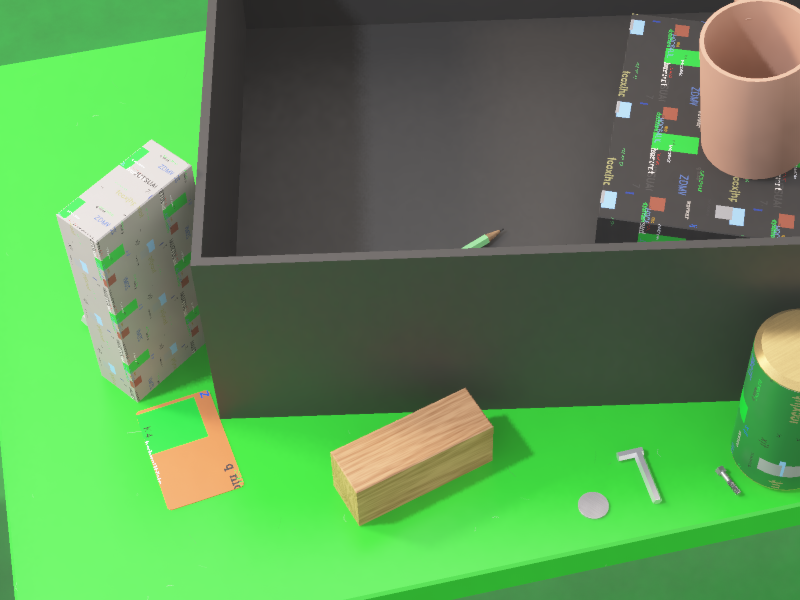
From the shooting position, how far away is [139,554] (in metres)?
1.110

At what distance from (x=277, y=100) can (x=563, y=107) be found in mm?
232

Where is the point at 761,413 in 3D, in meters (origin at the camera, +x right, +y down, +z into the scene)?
(0.231, 0.073, 1.073)

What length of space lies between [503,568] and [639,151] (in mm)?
344

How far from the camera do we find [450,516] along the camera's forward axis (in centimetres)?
112.2

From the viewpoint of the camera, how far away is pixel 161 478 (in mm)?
1145

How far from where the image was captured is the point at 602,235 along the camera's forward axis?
48.43 inches

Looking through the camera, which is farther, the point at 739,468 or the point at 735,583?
the point at 735,583

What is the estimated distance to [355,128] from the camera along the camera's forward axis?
4.398ft

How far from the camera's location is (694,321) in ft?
3.607

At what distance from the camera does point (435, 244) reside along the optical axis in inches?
49.77

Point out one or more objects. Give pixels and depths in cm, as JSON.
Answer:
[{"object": "mug", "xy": [751, 109], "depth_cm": 116.9}, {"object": "box", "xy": [137, 267], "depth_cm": 109.6}]

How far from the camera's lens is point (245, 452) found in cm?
115.7

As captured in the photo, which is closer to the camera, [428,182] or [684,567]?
[428,182]

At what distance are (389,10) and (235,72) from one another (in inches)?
6.53

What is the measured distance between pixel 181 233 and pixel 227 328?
75 mm

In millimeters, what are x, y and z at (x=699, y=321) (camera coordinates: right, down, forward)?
(196, 14, 1099)

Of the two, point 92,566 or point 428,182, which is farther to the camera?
point 428,182
